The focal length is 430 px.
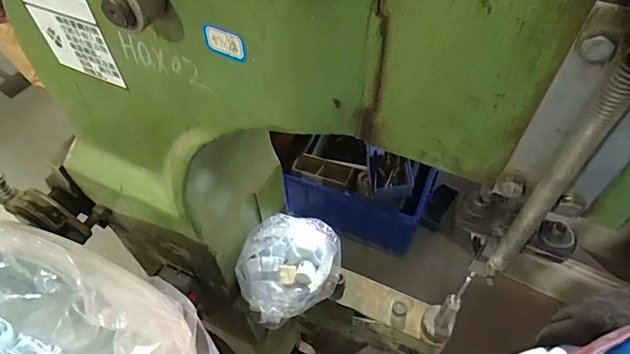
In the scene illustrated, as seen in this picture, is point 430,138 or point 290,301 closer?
point 430,138

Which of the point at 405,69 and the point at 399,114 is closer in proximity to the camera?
the point at 405,69

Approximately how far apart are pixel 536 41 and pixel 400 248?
5.081ft

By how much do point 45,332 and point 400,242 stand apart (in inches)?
54.73

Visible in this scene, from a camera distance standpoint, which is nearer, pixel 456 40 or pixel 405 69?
pixel 456 40

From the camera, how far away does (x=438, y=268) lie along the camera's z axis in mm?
1668

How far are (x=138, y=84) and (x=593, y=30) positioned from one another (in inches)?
11.14

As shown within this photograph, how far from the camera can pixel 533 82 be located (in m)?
0.19

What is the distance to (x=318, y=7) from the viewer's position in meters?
0.20

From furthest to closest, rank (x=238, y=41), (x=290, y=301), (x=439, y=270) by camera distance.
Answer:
1. (x=439, y=270)
2. (x=290, y=301)
3. (x=238, y=41)

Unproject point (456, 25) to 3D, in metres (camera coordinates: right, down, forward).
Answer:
(0.059, -0.063, 0.181)

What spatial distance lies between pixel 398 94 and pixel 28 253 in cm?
37.0

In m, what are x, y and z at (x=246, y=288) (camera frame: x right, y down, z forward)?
(-0.084, 0.136, 0.524)

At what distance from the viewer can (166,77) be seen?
0.29m

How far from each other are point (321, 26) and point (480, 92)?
80 millimetres

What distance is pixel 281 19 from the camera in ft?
0.67

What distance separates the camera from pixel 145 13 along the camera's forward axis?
0.22 m

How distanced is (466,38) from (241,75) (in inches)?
4.93

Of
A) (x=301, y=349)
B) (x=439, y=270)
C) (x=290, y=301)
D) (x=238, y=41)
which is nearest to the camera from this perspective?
(x=238, y=41)

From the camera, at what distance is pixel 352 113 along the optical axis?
24.8 cm

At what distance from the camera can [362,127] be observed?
0.26 metres

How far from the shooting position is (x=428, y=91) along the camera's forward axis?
0.21m

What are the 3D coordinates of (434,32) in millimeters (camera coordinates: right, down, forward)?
(52, -62, 187)
